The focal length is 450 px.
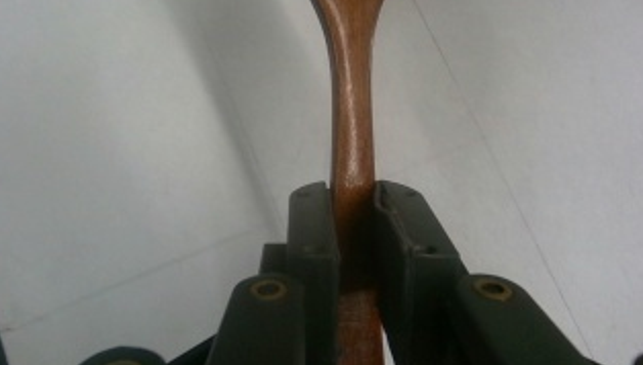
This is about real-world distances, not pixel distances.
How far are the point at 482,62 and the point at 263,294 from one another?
0.164 m

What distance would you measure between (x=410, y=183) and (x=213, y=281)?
0.087 meters

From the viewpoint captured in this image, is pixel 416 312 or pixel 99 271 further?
pixel 99 271

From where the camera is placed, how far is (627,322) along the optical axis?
18.0 centimetres

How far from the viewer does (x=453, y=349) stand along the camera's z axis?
7.2 centimetres

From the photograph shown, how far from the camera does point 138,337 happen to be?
159mm

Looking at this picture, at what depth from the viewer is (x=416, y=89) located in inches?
7.51

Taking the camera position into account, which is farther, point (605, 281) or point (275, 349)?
point (605, 281)

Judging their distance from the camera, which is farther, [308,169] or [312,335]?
[308,169]

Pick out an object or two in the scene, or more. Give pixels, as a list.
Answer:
- wooden spoon (351, 124)

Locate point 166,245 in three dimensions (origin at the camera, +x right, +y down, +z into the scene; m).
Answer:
(-0.059, 0.024, 0.167)

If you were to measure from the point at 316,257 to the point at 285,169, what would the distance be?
10.5 cm

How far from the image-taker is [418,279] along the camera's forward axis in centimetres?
7.4

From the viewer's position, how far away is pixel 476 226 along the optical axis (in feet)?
0.595

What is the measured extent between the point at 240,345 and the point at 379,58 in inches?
6.17

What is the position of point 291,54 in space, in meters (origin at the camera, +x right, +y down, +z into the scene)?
(-0.013, -0.054, 0.188)

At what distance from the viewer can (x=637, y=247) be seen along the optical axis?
0.187 meters

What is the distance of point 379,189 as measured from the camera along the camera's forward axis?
0.098 metres
